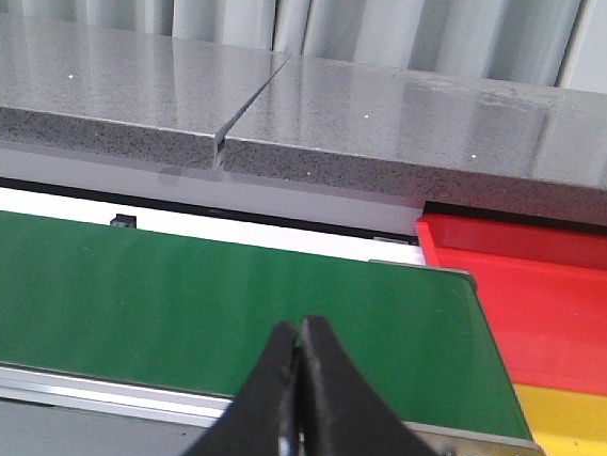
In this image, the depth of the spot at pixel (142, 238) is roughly 37.6 cm.
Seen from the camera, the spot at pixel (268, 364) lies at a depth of 9.2 cm.
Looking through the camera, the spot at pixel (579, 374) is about 41.1 cm away.
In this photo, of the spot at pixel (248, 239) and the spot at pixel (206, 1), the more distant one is the spot at pixel (206, 1).
